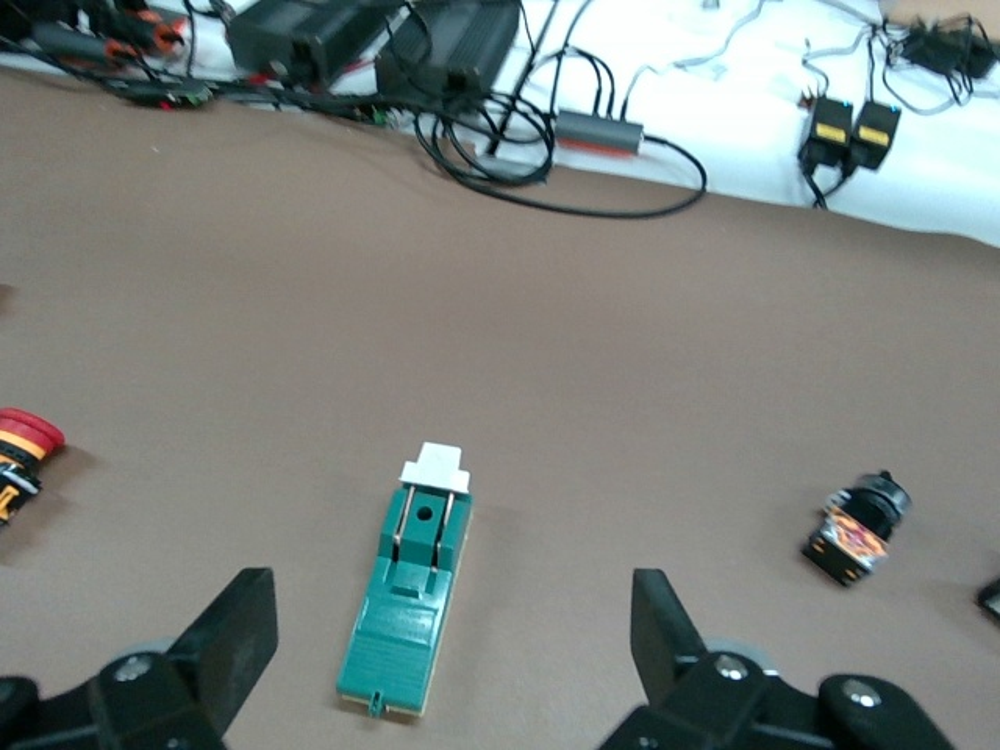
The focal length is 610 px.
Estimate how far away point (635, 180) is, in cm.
62.1
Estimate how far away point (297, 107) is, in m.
0.661
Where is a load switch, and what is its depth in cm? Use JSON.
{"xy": [410, 600], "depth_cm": 31.6}
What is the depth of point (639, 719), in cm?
8.7
